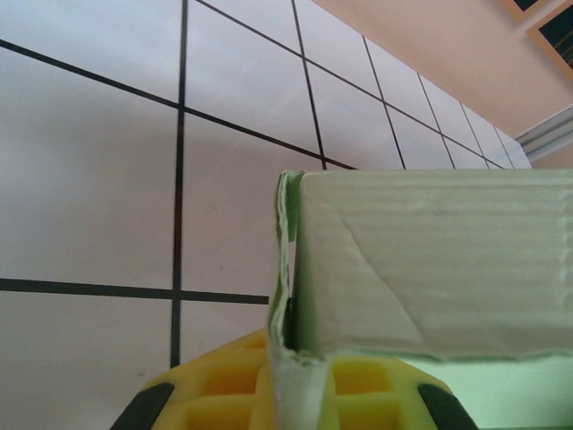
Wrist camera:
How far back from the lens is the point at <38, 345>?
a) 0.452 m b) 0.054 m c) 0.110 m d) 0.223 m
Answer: c)
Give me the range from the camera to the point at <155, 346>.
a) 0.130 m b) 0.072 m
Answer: a)
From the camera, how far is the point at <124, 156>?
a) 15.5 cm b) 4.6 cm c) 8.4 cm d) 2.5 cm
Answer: a)
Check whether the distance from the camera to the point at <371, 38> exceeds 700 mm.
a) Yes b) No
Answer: b)
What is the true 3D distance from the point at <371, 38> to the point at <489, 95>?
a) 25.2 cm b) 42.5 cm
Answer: a)
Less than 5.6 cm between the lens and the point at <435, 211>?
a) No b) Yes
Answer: a)
